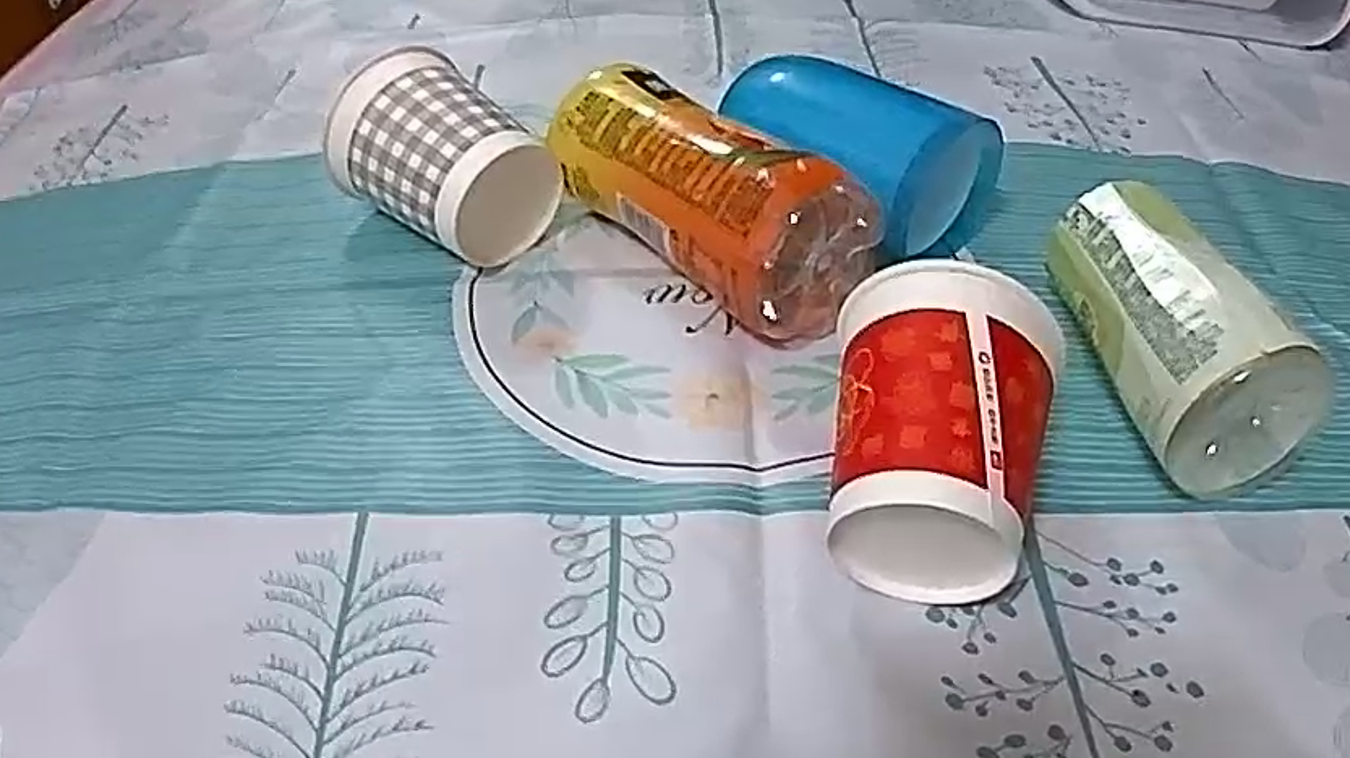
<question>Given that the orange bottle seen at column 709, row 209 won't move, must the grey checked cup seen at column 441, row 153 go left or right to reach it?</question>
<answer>right</answer>
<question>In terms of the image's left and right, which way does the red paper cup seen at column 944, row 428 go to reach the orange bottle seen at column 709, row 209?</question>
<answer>left</answer>
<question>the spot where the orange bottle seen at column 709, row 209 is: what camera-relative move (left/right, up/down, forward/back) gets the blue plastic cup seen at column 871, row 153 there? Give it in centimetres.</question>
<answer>5.9 to the left, 2.9 down and 2.1 back</answer>
